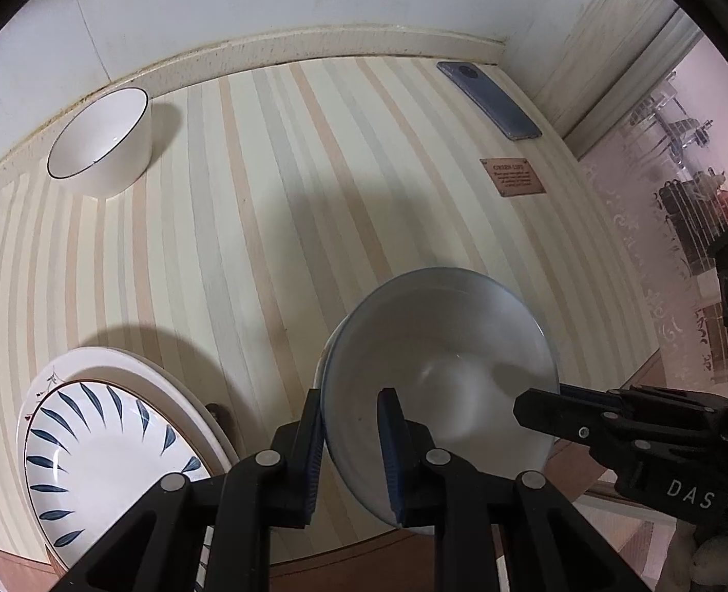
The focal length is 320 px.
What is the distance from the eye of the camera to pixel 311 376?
0.653 feet

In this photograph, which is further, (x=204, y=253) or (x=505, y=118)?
(x=505, y=118)

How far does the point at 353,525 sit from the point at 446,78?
0.476 meters

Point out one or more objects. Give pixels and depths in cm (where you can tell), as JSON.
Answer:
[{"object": "blue-leaf plate", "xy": [106, 449], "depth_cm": 13.8}, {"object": "grey-blue bowl", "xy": [442, 372], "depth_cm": 15.8}, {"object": "small white bowl", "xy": [101, 144]}, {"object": "striped table", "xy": [255, 213], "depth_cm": 22.5}]

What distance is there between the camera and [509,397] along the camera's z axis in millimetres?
139

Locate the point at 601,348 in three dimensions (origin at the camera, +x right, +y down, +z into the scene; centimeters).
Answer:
(24.1, 4.8, 24.6)

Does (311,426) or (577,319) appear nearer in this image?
(311,426)

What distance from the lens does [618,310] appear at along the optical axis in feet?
0.866

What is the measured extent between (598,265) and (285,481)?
35.9cm

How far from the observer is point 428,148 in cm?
27.4

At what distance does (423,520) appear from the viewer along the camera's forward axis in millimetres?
62

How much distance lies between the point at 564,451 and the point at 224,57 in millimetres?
522

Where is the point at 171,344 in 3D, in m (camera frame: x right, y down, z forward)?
(-0.134, 0.032, 0.188)

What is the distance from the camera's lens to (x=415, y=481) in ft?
0.226

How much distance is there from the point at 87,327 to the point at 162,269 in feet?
0.277

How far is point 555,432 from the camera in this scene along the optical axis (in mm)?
108

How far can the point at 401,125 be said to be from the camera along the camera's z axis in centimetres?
27.8

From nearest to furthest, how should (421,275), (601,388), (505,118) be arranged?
(421,275), (601,388), (505,118)
